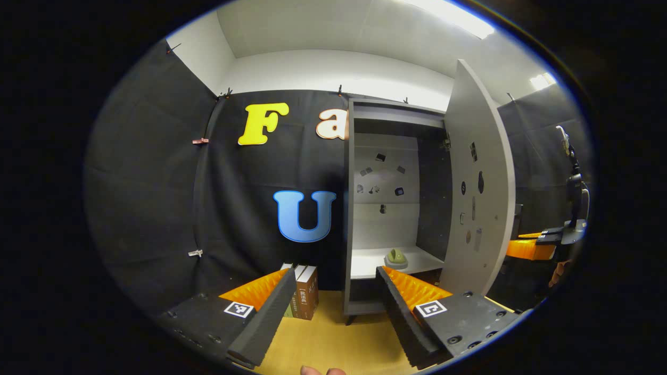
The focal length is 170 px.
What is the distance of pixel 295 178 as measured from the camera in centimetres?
90.2

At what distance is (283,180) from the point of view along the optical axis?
891 mm

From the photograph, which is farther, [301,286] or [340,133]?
[340,133]

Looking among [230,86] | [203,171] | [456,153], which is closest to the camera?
[456,153]

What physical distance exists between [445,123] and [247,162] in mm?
976

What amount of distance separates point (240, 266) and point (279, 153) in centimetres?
78.0

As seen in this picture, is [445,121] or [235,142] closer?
[445,121]

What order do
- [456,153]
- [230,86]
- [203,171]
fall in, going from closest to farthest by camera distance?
1. [456,153]
2. [203,171]
3. [230,86]

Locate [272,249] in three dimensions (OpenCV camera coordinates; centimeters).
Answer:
(-33.9, 39.5, 85.1)

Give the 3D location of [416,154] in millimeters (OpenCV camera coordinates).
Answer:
(431, -197, 802)

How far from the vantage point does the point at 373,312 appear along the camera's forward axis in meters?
0.433

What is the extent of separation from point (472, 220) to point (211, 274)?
1249 millimetres

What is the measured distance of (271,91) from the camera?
905mm

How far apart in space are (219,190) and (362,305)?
3.059 ft

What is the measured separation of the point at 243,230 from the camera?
80.6 centimetres

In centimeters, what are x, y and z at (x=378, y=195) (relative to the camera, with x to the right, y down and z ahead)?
(21.5, 4.3, 78.6)

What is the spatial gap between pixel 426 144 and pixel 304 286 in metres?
0.861

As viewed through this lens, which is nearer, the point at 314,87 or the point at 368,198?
the point at 368,198

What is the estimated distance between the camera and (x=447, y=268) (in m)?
0.429

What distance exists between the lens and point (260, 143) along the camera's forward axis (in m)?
0.874

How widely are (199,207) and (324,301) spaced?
86.1 centimetres

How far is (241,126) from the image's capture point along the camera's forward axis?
2.819 feet

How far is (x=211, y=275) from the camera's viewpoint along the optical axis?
0.671m
